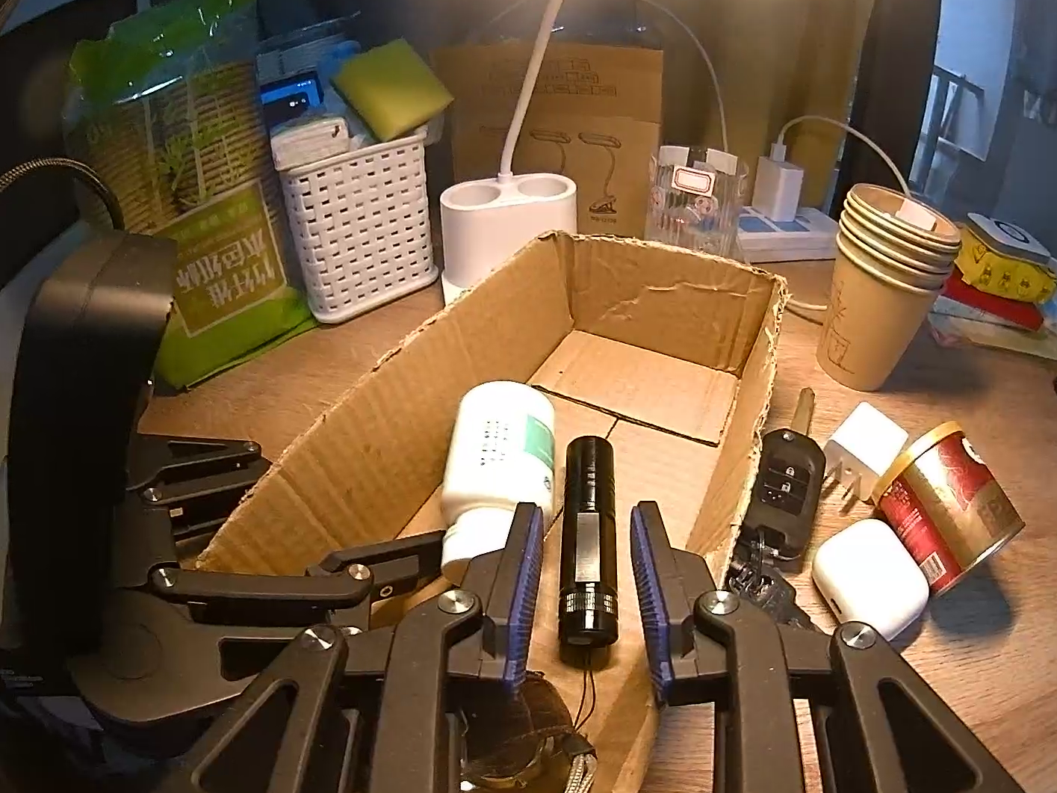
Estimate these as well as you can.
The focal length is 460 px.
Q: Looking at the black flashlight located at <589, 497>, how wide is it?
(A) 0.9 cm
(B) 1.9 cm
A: B
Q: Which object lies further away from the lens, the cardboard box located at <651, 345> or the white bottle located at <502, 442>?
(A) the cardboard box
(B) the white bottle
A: A
